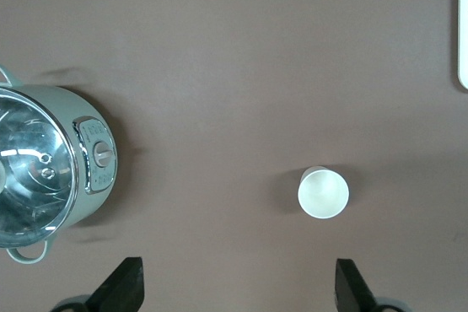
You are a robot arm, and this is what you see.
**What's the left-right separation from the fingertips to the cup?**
Right: 4.2 inches

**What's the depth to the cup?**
About 19.6 inches

